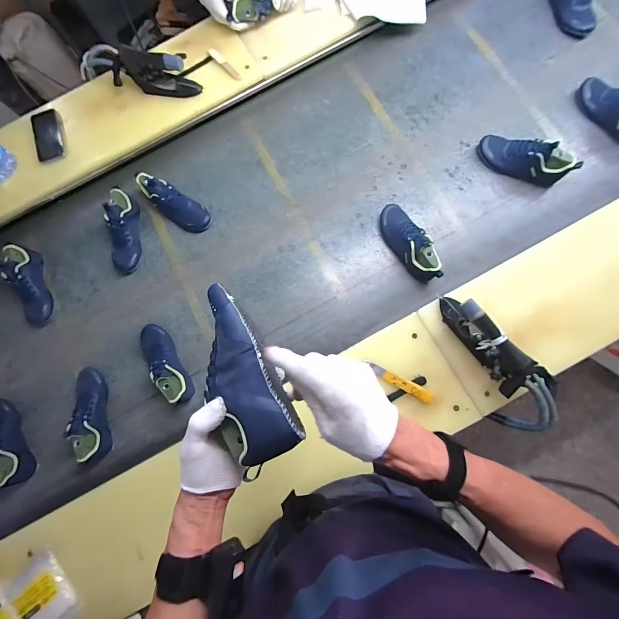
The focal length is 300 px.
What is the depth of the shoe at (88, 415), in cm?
71.8
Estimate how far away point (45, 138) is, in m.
0.832
